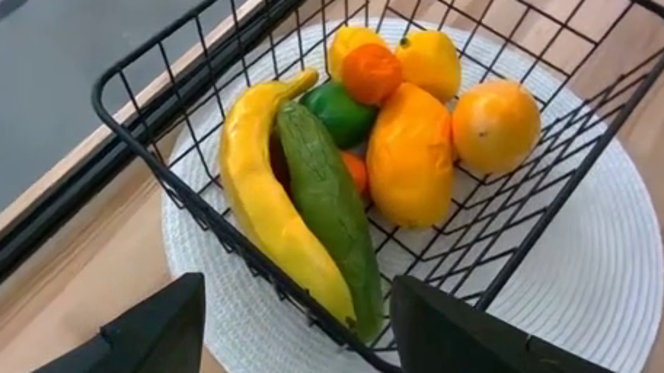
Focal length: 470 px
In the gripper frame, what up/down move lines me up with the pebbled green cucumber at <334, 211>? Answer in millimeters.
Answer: 46 down
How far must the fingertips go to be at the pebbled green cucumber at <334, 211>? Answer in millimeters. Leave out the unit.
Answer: 198
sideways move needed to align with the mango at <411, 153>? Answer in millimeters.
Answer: 90 right
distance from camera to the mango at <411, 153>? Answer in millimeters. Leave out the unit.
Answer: 324
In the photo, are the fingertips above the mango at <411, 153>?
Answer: no
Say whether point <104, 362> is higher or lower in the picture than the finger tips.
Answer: lower
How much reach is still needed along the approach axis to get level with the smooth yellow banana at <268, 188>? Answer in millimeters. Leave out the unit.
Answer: 196
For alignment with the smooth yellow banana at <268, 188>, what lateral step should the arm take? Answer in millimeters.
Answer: 8 left
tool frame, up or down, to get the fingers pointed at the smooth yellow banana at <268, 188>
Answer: down
